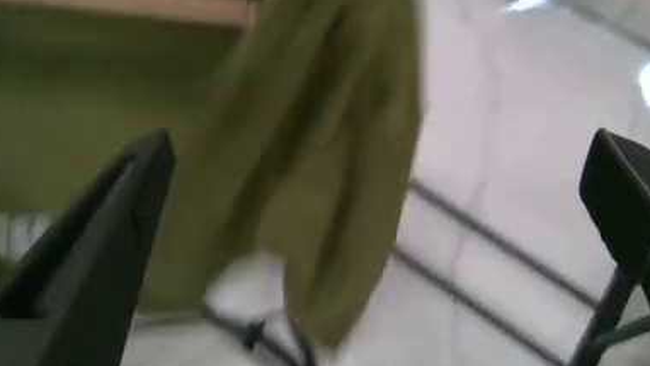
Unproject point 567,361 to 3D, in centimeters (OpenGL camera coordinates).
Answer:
(44.3, -32.5, -100.3)

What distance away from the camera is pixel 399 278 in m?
1.066

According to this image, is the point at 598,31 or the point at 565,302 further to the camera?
the point at 598,31

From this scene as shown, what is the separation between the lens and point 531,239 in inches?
43.63

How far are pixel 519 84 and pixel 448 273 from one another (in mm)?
507

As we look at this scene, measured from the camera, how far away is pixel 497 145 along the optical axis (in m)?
1.205

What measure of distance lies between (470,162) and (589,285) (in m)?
0.338

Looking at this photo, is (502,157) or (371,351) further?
(502,157)

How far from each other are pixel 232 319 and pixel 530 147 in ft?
2.383

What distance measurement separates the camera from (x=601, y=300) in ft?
3.439

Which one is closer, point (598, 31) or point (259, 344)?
point (259, 344)

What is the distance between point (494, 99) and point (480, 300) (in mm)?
475

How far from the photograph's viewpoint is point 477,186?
1160mm

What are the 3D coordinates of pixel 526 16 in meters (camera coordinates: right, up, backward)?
(0.514, 0.425, -1.375)

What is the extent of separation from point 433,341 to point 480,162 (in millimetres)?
399

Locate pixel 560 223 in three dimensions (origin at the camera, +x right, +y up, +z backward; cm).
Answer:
(48.5, -8.3, -112.5)

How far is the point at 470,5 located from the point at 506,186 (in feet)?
1.684

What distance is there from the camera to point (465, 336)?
1.021m

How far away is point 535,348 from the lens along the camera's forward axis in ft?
3.319

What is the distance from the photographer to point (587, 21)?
136.1cm

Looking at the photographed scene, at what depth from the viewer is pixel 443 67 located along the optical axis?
51.21 inches
